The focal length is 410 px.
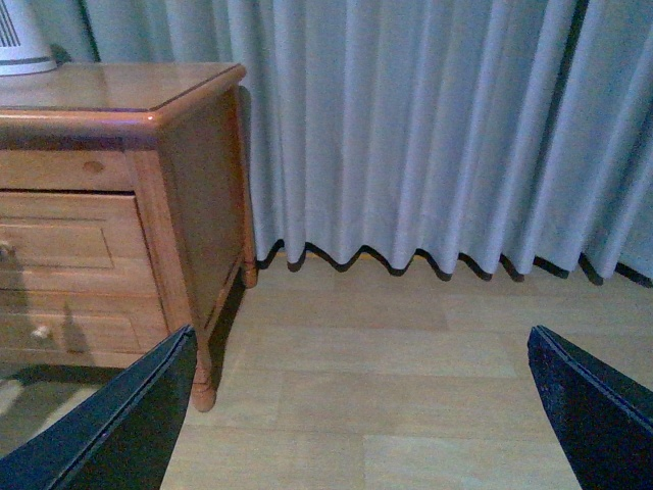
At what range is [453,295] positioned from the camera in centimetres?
95.9

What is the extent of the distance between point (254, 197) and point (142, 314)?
1.467 ft

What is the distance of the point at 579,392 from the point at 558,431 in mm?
13

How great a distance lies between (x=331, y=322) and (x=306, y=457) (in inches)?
12.16

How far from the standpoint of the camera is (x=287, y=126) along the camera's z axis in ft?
2.80

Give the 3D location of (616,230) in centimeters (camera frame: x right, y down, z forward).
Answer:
(65.7, -4.5, 91.2)

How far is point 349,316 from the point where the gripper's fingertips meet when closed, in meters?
0.81

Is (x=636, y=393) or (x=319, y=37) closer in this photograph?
(x=636, y=393)

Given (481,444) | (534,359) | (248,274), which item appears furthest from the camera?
(248,274)

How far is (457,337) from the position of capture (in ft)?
2.77

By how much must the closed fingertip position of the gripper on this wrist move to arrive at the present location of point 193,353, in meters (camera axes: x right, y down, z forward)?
(-0.041, 0.003, 0.000)

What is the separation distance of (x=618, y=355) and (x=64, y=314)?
98.3 cm

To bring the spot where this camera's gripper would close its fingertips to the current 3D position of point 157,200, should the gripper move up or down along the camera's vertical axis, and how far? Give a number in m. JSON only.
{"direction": "up", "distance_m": 0.080}

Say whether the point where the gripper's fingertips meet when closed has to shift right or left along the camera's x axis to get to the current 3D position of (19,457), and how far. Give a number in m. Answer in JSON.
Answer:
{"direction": "left", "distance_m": 0.055}

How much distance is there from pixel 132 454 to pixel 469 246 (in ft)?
3.42

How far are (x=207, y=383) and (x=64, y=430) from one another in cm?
64.3

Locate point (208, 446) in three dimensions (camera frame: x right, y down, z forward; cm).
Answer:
(-18.6, 30.9, 63.4)

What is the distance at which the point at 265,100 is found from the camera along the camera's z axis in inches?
33.73

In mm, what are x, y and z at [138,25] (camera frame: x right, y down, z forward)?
(-376, -448, 802)

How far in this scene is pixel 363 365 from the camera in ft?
2.57

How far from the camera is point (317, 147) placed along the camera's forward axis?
2.974 ft

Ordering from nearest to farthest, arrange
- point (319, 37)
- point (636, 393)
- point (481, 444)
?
point (636, 393)
point (481, 444)
point (319, 37)

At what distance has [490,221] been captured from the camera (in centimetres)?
95.9

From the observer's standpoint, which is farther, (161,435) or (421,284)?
(421,284)

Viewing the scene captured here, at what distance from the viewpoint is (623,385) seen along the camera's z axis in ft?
0.25

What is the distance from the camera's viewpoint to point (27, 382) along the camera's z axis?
0.72 m
